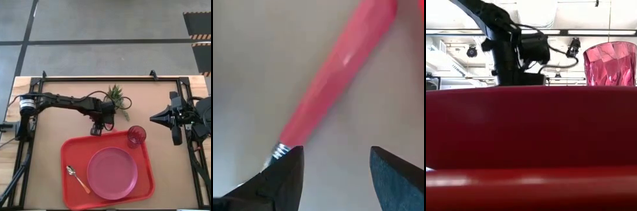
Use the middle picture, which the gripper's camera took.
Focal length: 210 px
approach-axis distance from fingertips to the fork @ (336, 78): 32 millimetres
